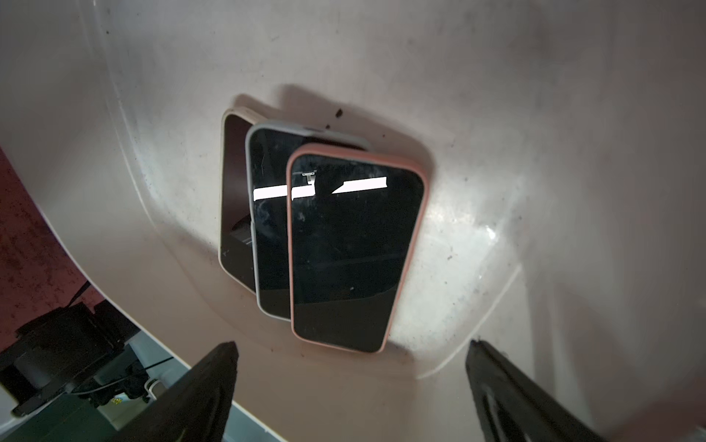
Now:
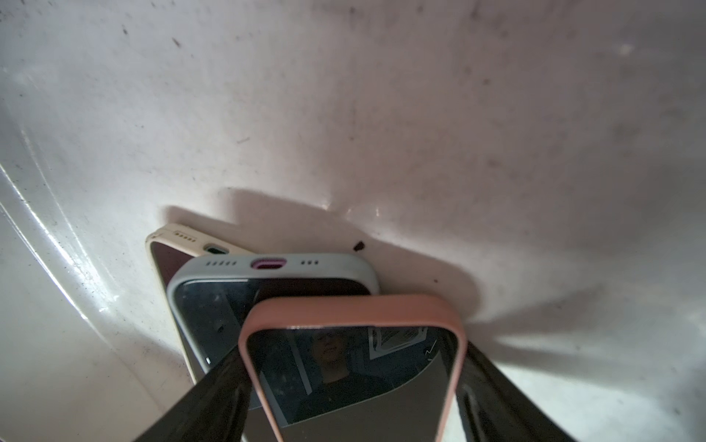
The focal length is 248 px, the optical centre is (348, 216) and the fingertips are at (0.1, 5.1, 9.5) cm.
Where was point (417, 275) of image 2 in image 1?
[373, 132]
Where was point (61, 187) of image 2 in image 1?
[148, 87]
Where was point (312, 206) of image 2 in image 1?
[313, 85]
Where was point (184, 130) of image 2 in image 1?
[239, 33]
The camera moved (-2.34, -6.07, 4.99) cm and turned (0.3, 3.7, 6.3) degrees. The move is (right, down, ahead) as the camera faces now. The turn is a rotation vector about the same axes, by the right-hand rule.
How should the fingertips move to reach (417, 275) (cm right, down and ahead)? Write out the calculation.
In image 1: (373, 132)
Lens distortion: small, but non-square pixels can throw off triangulation
Depth by eye ≈ 8.6 cm
Right of the camera = (x − centre x) × depth / focal length = (417 − 348) × 8.6 / 248 = 2.4 cm
Down from the camera = (y − centre y) × depth / focal length = (275 − 216) × 8.6 / 248 = 2.0 cm
Offset = (right, down, depth) − fingertips = (2.4, 2.0, 8.6) − (0.1, 5.1, 9.5) = (2.3, -3.1, -0.9) cm
Would closing now pinch that exact spot? no
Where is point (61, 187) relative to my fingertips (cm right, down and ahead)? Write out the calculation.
In image 1: (148, 87)
Lens distortion: small, but non-square pixels can throw off triangulation
Depth by eye ≈ 13.6 cm
Right of the camera = (x − centre x) × depth / focal length = (61 − 348) × 13.6 / 248 = -15.7 cm
Down from the camera = (y − centre y) × depth / focal length = (187 − 216) × 13.6 / 248 = -1.6 cm
Offset = (right, down, depth) − fingertips = (-15.7, -1.6, 13.6) − (0.1, 5.1, 9.5) = (-15.8, -6.7, 4.1) cm
Would closing now pinch that exact spot? no
